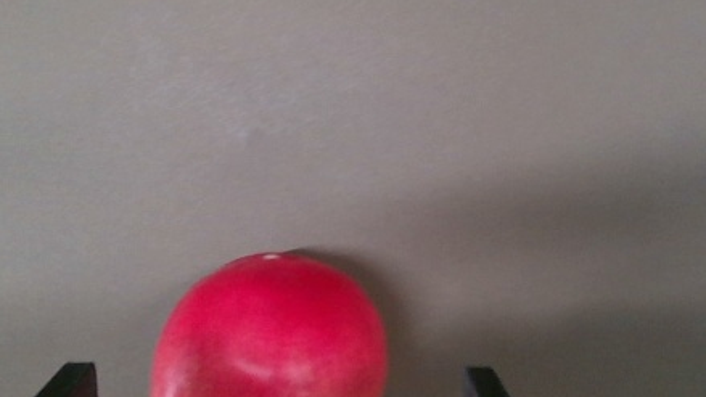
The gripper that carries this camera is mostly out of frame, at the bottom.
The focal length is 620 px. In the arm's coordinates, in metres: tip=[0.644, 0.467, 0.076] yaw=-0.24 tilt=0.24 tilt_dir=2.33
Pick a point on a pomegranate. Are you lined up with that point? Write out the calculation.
Pomegranate: at (269, 357)
Going straight down, the gripper lands at: (290, 373)
Gap right in the picture ≈ -0.006 m
Gap up in the picture ≈ 0.005 m
Picture right, in the arm's axes = (cos(yaw), sin(yaw)) = (cos(-0.24), sin(-0.24)) = (0.971, -0.238)
Picture up, in the arm's axes = (-sin(yaw), cos(yaw)) = (0.238, 0.971)
Move = gap right · picture right + gap up · picture up = -0.006 · (0.971, -0.238) + 0.005 · (0.238, 0.971) = (-0.005, 0.006) m
New position = tip + move = (0.644, 0.467) + (-0.005, 0.006) = (0.639, 0.473) m
Distance to move = √((-0.005)² + 0.006²) = 0.008 m
Lined up (within 0.02 m)? 0.008 < 0.02, so yes
